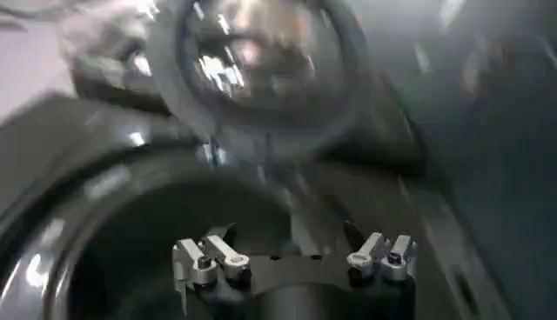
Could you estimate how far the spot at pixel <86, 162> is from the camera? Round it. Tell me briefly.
Somewhere near 52 cm.
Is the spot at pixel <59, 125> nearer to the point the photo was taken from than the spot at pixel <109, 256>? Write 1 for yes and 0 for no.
0
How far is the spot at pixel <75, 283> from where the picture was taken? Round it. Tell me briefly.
I'd say 39 cm.
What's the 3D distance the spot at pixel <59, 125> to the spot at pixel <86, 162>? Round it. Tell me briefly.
About 11 cm.
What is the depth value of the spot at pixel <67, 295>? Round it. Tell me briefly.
About 37 cm.
